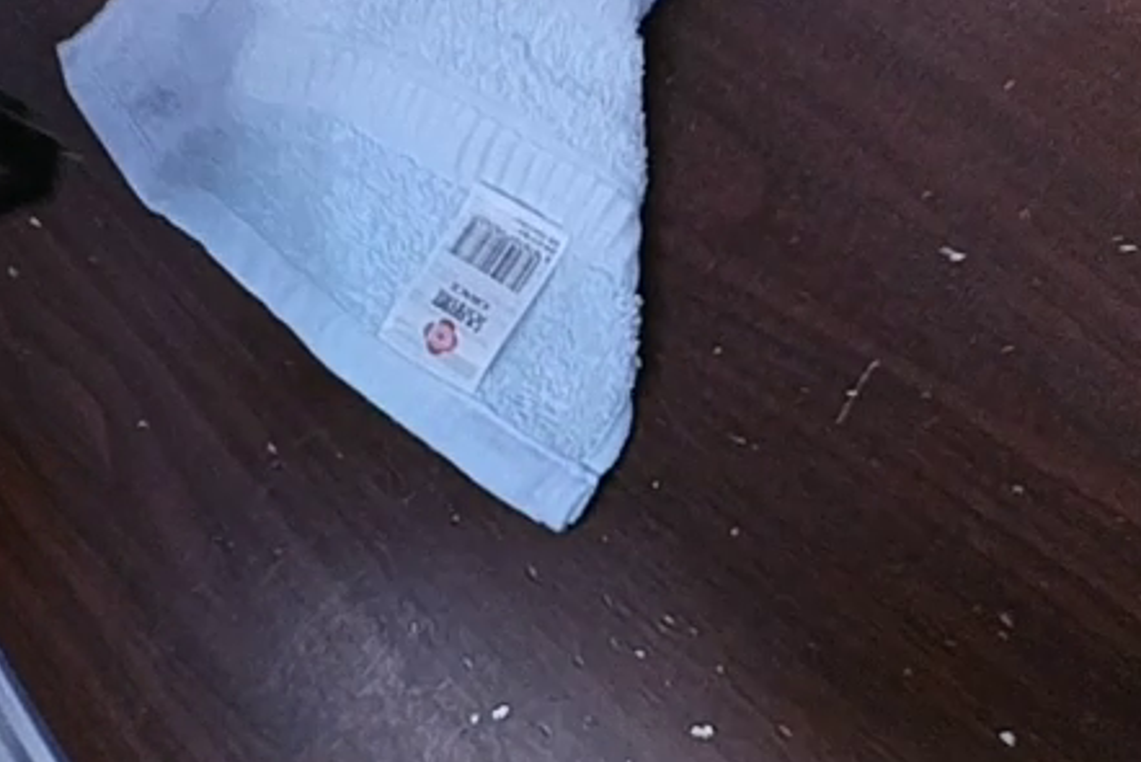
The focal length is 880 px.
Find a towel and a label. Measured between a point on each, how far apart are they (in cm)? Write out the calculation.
Towel: at (362, 78), depth: about 22.6 cm
Label: at (484, 280), depth: about 22.2 cm
Gap across the image: about 7.0 cm
Depth gap = 22.6 - 22.2 = 0.4 cm
Straight-line distance = sqrt(gap across the image^2 + depth gap^2) = sqrt(7.0^2 + 0.4^2) = 7.0 cm
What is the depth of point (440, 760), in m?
0.22
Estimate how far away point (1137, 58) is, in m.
0.19
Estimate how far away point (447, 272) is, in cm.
22.3
